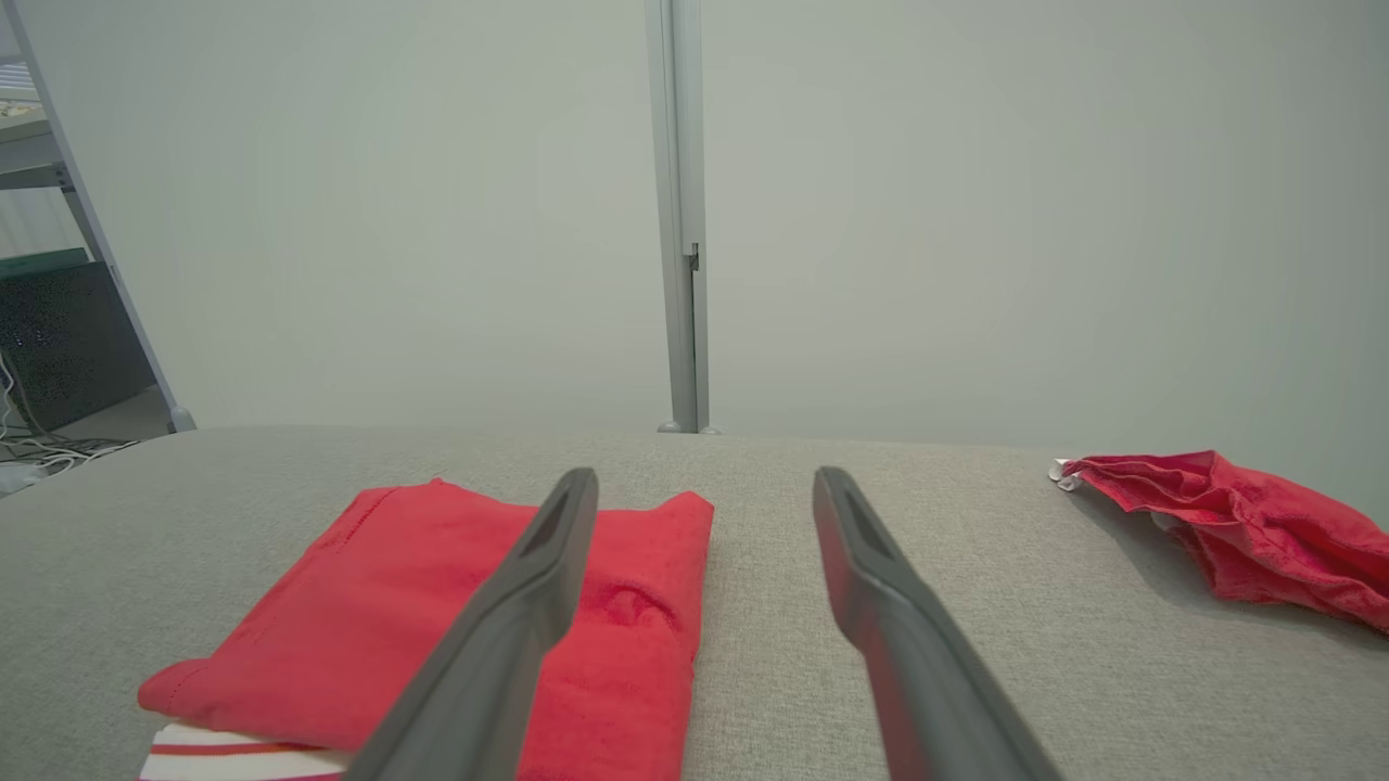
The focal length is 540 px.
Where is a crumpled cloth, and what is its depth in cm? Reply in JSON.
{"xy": [1236, 526], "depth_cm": 24.2}
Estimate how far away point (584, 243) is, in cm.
74.2
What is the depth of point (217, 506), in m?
0.39
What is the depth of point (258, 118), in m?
0.75
